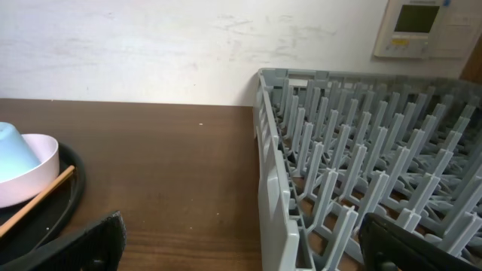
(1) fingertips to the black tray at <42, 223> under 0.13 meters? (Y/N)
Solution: N
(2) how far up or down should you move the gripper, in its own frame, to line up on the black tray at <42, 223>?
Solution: down by 0.145 meters
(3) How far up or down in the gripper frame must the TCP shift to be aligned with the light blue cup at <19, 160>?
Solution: down by 0.085 meters
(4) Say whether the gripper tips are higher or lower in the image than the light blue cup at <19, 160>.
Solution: lower
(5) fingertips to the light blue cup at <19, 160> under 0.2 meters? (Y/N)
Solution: N
